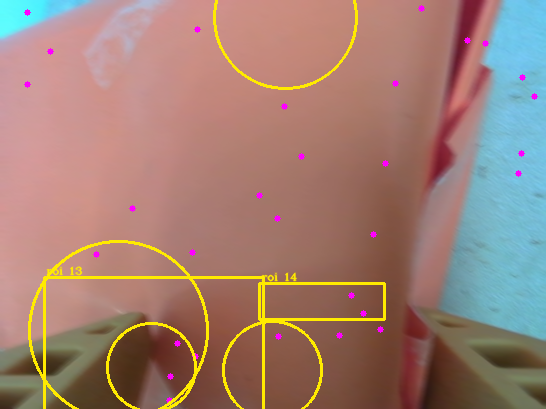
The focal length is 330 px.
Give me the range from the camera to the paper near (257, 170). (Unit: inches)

I'd say 3 in.

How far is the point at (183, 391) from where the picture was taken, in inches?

Approximately 3 in.

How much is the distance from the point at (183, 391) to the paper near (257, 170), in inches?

Straight line: 2 in.

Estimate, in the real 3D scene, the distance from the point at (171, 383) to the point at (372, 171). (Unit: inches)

About 3 in apart.

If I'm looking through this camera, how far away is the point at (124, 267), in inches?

Depth: 4 in.

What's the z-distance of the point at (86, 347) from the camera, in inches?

About 3 in from the camera.

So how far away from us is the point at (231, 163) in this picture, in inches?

It's about 3 in away.

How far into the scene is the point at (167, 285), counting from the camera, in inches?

Maybe 4 in.

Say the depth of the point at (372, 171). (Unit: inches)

3 in, roughly.

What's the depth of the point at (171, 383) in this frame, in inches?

Its depth is about 3 in.

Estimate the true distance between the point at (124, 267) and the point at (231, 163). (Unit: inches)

2 in or so.

